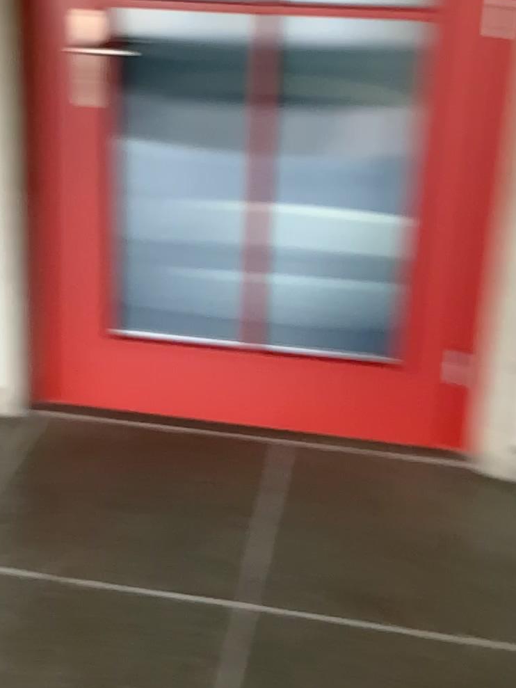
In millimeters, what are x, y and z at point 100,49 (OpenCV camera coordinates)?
(-389, -730, 2721)

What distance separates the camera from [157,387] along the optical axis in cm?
301

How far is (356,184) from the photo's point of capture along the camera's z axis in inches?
147

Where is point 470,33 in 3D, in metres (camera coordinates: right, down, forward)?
(0.48, -0.70, 2.53)

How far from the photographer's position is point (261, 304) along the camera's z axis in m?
3.69

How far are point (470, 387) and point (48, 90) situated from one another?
4.26 ft

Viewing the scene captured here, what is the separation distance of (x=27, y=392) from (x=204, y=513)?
70 centimetres

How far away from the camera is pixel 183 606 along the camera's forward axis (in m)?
2.33

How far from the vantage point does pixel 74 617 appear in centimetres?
227

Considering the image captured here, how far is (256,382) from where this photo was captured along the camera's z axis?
9.72 ft

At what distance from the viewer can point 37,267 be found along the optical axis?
2.93 meters

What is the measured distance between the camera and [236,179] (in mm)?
3867

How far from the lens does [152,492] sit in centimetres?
272

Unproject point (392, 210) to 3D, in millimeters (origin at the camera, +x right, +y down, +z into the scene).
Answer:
(444, -443, 3732)
